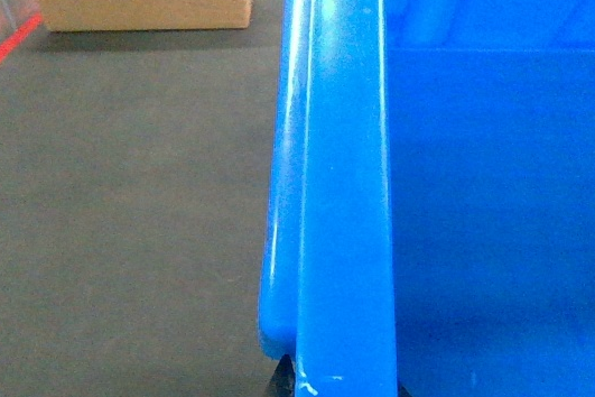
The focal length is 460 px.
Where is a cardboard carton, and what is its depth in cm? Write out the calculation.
Location: (142, 6)
Edges: (39, 7), (251, 7)
Span in the image = 251 − 39 = 212 px
True span ≈ 44.7 cm
Distance from the camera = focal length × true span ÷ span in the image = 460 × 44.7 ÷ 212 = 97.0 cm
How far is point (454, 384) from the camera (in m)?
0.22
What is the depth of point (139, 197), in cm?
57.1
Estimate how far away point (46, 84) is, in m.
0.82
